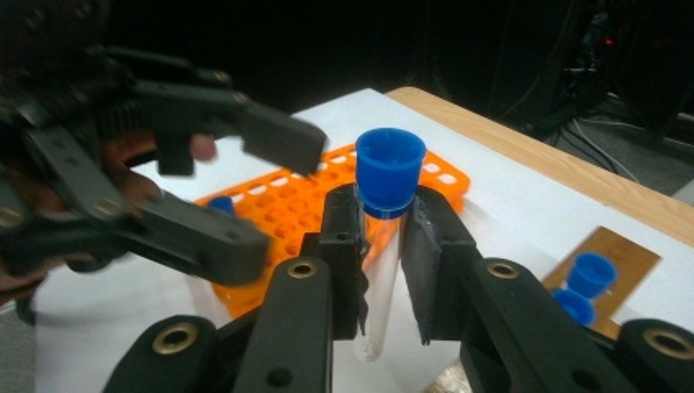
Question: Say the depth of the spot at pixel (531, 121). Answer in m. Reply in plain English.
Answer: The spot at pixel (531, 121) lies at roughly 1.536 m from the camera.

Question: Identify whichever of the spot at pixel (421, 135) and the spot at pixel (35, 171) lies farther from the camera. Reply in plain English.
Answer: In this photo, of the spot at pixel (421, 135) and the spot at pixel (35, 171), the more distant one is the spot at pixel (421, 135).

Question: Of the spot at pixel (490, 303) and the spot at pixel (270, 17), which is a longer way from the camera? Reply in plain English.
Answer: Comparing the spot at pixel (490, 303) with the spot at pixel (270, 17), the object at greater depth is the spot at pixel (270, 17).

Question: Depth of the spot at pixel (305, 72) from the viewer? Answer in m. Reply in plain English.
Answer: The distance from the camera to the spot at pixel (305, 72) is 1.286 m.

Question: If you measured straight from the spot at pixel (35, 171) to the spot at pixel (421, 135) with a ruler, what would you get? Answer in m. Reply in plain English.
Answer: The Euclidean distance from the spot at pixel (35, 171) to the spot at pixel (421, 135) measures 0.434 m.

